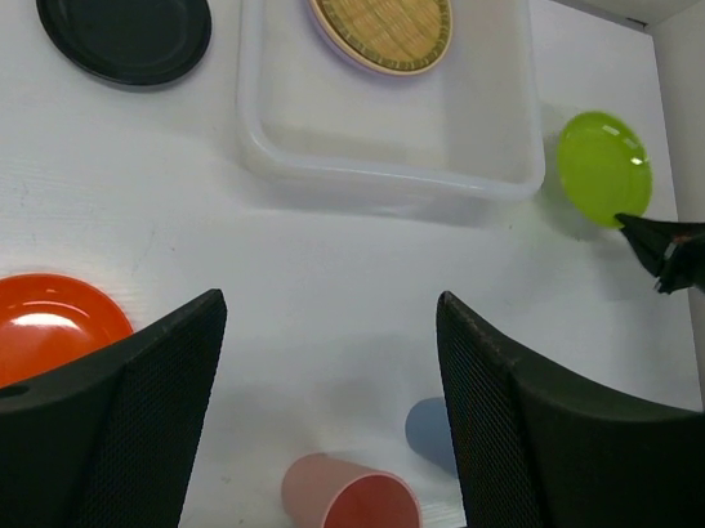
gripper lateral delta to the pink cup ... Right by 3.1 cm.
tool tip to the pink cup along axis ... 0.9 cm.
